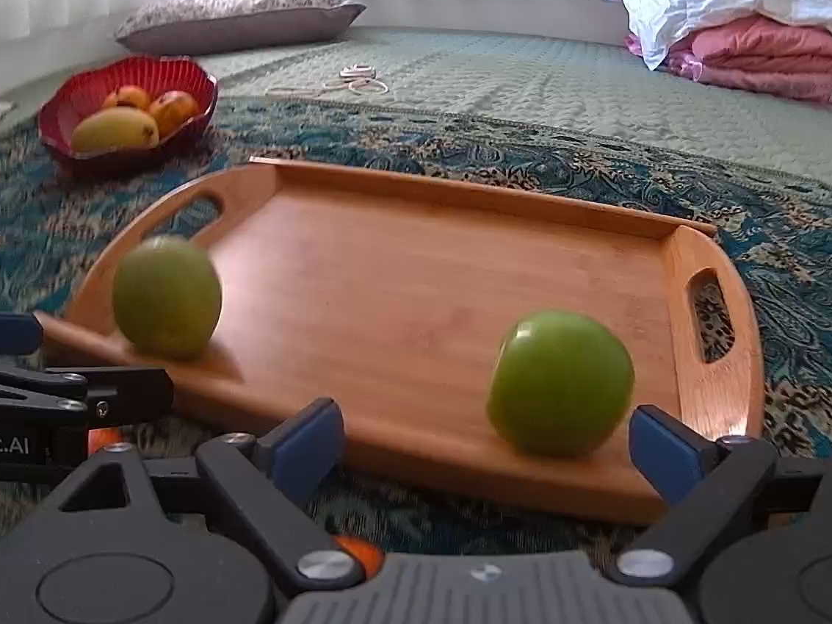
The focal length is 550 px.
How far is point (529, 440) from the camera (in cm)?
19.4
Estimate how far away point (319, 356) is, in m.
0.259
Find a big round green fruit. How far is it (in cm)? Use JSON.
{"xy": [165, 295], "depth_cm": 21.4}
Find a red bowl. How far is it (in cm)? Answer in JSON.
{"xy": [80, 96], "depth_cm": 48.7}
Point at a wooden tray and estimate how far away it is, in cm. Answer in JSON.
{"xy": [377, 292], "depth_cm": 31.0}
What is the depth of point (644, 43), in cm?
125.3
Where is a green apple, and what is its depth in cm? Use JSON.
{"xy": [561, 385], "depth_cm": 18.8}
